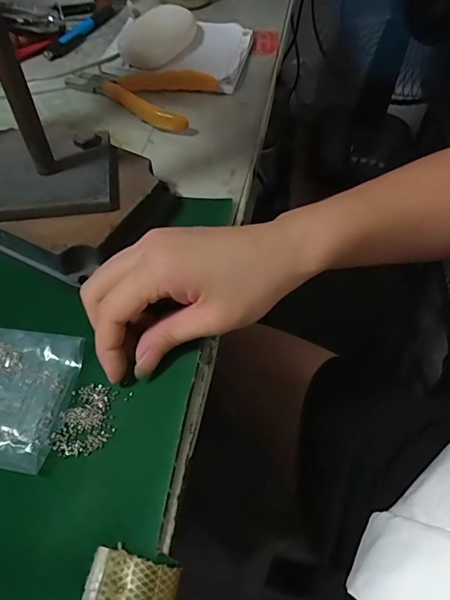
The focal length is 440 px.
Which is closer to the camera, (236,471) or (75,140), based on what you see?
(75,140)

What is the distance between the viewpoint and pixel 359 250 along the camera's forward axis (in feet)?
0.960

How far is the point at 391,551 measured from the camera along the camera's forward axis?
0.204 metres

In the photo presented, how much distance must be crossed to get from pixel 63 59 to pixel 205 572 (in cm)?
87.5

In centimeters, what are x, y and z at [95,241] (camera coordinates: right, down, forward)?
(-8.4, -3.8, 28.8)

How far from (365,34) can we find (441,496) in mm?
635

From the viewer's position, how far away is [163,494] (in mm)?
227

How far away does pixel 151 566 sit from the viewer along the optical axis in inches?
8.32

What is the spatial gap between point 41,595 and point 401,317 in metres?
1.036

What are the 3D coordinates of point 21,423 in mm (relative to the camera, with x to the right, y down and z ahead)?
(-115, 70, 249)

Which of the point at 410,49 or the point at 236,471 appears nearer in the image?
the point at 410,49

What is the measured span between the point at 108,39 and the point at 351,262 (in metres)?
0.398

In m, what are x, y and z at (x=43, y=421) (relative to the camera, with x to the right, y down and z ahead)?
(-0.103, 0.069, 0.251)

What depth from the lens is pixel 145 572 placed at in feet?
0.688

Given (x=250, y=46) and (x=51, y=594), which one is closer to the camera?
(x=51, y=594)

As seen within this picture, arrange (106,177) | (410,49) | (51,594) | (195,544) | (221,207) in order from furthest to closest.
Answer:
1. (195,544)
2. (410,49)
3. (221,207)
4. (106,177)
5. (51,594)

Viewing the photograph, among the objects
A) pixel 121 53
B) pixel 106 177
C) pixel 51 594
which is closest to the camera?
pixel 51 594

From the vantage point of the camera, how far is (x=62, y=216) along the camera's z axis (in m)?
0.295

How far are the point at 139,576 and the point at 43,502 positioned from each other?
6.3 centimetres

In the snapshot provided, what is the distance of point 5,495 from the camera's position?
23.0cm

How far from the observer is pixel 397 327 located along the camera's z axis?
1099mm

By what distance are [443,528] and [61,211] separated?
0.276 meters

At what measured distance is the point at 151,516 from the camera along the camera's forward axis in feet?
0.730
